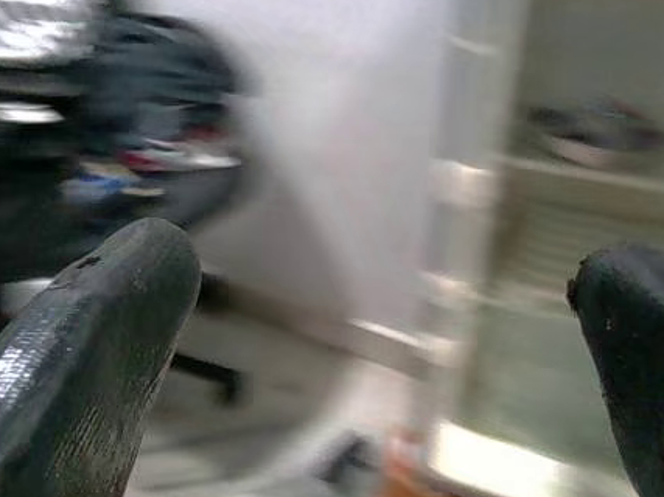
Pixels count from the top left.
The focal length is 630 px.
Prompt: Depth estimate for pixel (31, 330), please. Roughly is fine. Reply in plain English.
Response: The z-distance from the camera to pixel (31, 330) is 3 in.

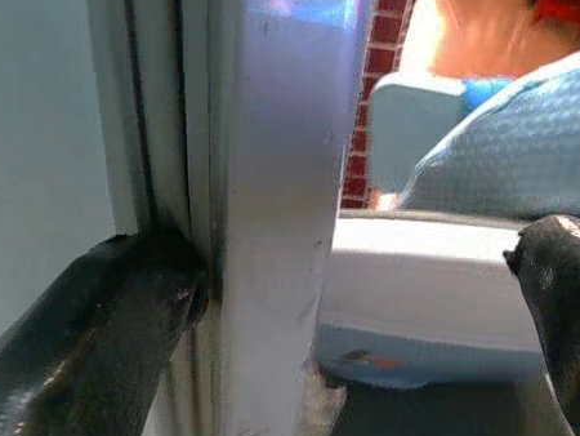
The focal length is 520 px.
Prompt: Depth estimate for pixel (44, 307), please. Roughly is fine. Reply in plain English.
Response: The z-distance from the camera to pixel (44, 307) is 3 in.

